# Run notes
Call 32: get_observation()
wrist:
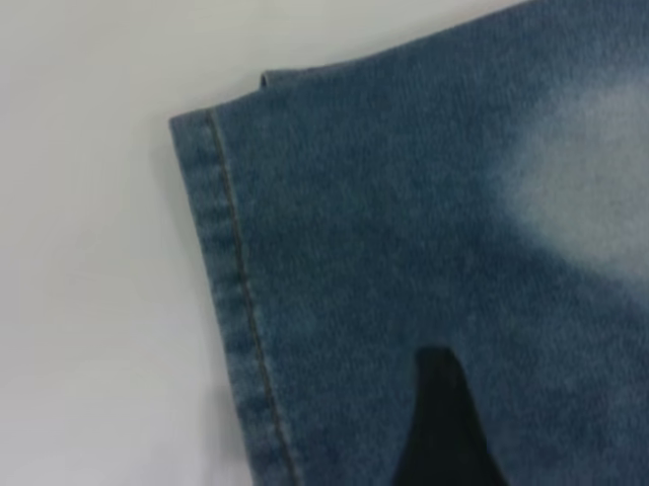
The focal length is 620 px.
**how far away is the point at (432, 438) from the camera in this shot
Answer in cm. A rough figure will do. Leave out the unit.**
9

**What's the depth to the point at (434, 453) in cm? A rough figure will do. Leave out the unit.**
9

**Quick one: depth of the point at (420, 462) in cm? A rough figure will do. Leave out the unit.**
9

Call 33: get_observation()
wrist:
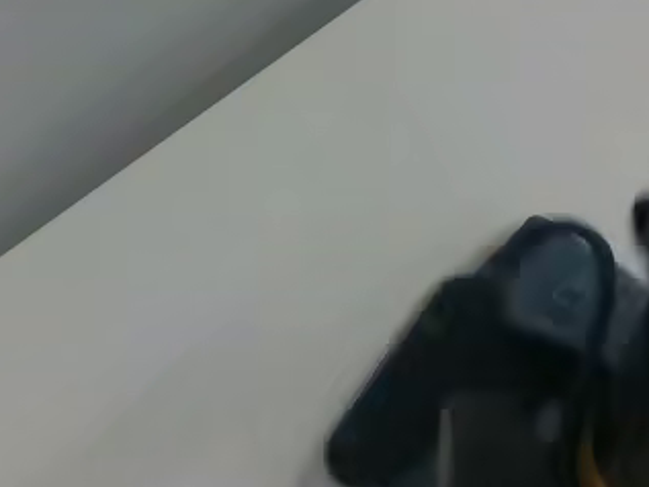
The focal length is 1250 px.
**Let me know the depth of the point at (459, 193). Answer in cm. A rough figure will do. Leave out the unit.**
55

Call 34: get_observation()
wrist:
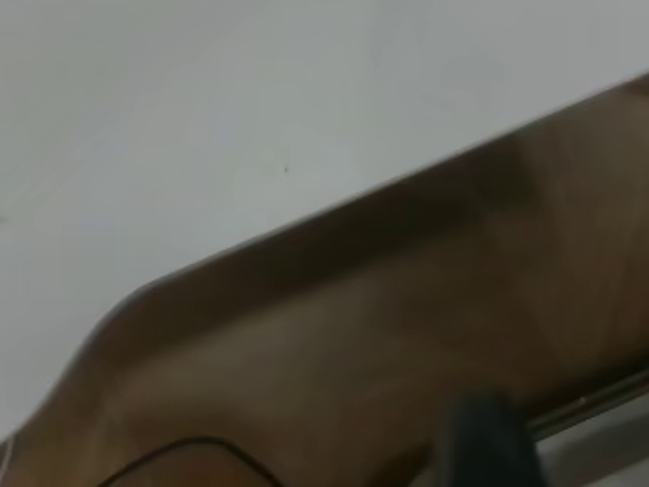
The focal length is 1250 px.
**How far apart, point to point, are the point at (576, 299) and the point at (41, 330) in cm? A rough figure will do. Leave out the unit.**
86

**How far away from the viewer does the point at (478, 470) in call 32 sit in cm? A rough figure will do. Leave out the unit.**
8

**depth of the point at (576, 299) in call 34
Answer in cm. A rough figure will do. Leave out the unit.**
113

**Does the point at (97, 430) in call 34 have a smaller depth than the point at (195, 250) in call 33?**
No

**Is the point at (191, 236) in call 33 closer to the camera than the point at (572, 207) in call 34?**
Yes

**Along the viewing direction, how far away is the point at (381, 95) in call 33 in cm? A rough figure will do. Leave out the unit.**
59

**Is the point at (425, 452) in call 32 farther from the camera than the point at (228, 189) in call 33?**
No

